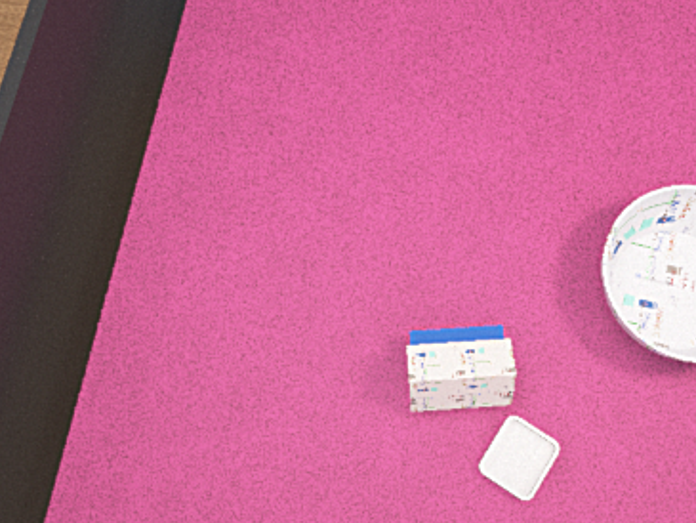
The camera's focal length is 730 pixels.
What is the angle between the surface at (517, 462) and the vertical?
~90 degrees.
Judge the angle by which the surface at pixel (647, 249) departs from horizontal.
~1 degree.
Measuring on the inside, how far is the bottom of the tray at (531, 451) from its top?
~8 millimetres.
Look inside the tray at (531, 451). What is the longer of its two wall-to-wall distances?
~71 millimetres.
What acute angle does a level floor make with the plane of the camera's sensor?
~19 degrees.
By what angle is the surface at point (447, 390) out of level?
~68 degrees.
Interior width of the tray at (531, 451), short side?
~63 millimetres.
